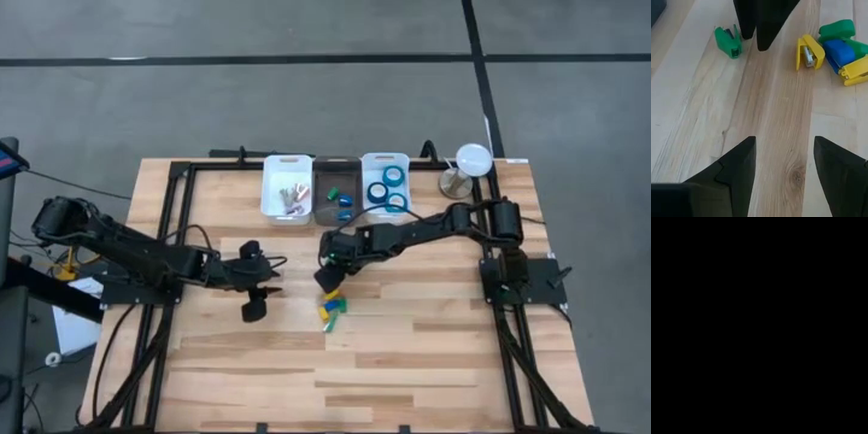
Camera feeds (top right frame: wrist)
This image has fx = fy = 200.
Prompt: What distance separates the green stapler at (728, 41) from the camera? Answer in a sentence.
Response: The green stapler at (728, 41) is at a depth of 21.8 cm.

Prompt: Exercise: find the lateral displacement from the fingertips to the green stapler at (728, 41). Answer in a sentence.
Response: Seen from the wrist camera, the green stapler at (728, 41) is offset from the fingertips by 5.6 cm left.

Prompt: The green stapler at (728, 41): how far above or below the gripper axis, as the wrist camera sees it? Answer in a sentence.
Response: The vertical component of the green stapler at (728, 41)'s offset from the gripper axis, in the wrist image, is 5.4 cm up.

